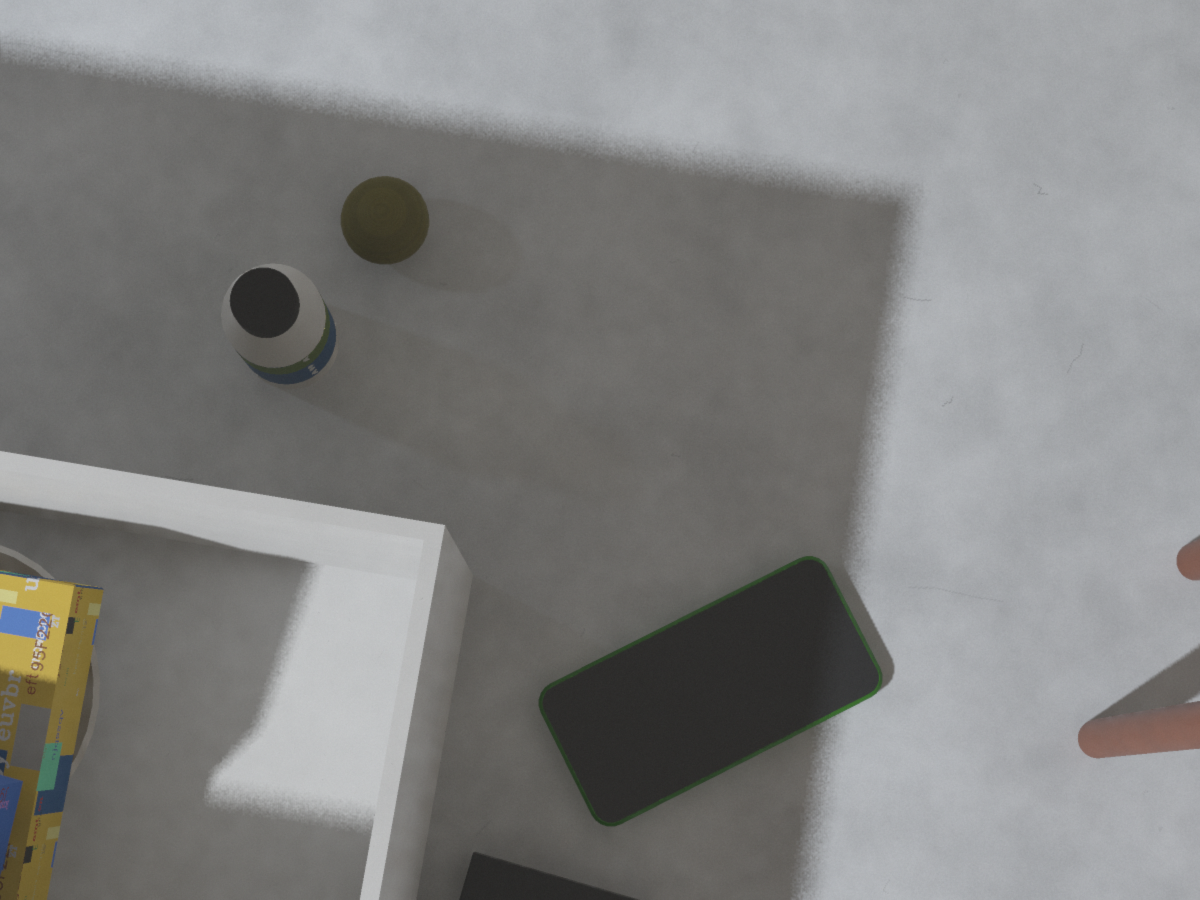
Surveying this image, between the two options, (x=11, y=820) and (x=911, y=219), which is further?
(x=911, y=219)

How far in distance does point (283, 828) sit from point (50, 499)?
204 mm

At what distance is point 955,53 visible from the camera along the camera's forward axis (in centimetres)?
126.0

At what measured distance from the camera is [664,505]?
4.030ft

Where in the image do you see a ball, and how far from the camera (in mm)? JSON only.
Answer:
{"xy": [384, 220], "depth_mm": 1205}

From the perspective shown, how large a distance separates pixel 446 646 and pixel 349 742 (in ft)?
0.367

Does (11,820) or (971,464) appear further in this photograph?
(971,464)

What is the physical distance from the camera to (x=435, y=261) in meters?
1.245

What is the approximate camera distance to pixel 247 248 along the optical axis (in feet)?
4.089

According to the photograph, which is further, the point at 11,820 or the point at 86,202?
the point at 86,202

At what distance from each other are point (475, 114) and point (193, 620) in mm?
284

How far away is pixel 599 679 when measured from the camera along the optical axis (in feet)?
3.965

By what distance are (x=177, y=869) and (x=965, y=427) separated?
1.422 ft

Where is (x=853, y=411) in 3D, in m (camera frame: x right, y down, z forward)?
(0.123, -0.019, 1.235)

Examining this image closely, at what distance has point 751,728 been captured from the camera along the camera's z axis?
120.5cm

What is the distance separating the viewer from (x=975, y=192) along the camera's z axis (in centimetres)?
125.0

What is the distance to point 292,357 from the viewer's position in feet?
3.822

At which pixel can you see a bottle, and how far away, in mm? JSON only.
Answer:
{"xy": [280, 326], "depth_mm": 1136}

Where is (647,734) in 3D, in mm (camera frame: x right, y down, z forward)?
(23, 135, 1205)
